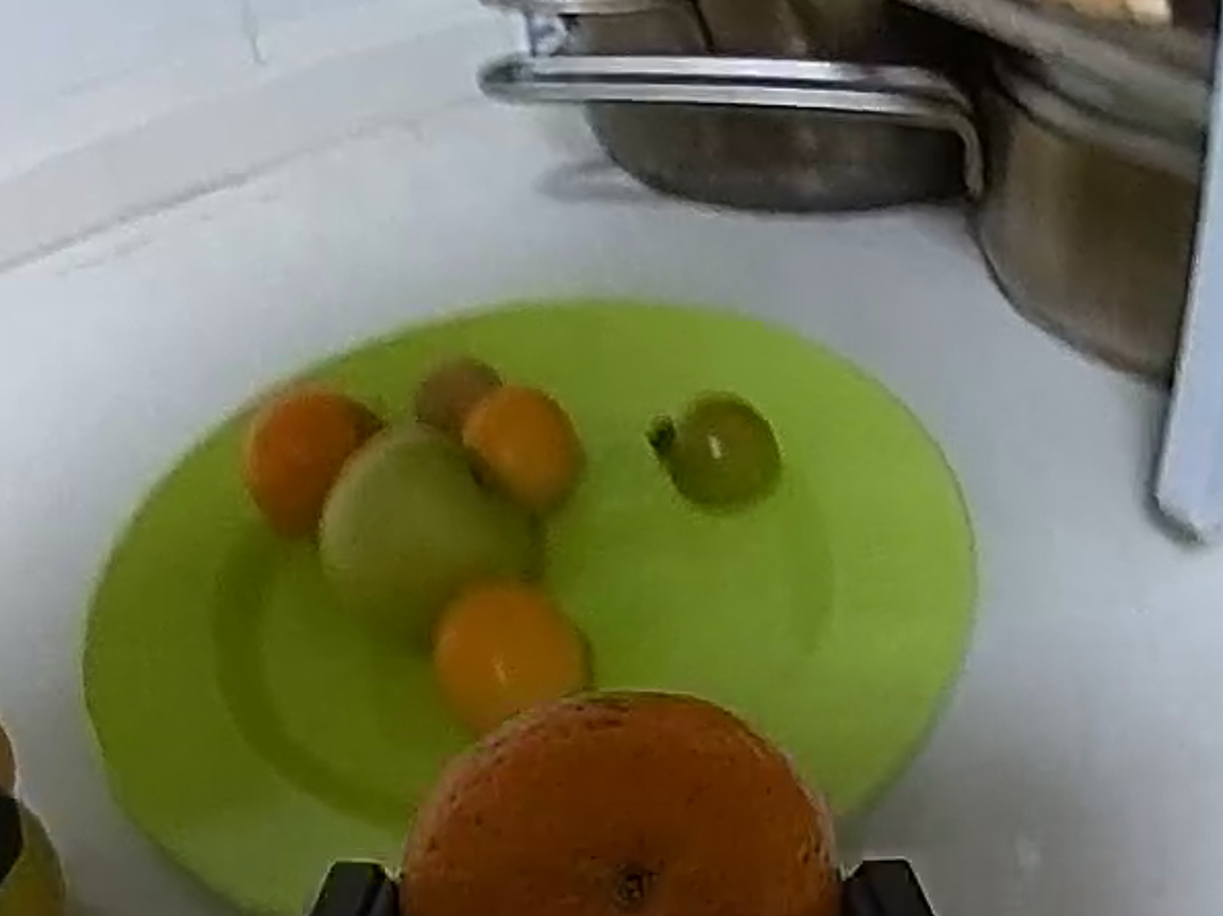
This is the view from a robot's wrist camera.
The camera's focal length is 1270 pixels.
To get the green pear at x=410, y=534 onto the lime-green plate at x=272, y=737, is the required image direction down or up?
=> Down
Given that the lime-green plate at x=272, y=737 won't move, must the orange at x=616, y=877 go left or right to reach it?
=> Left
The orange at x=616, y=877 doesn't move. Which way, right or left, does the green pear need to travel in the image to reach it?
=> Right
would the green pear travel farther from the camera or closer to it on its way to the orange at x=616, y=877?
=> Closer
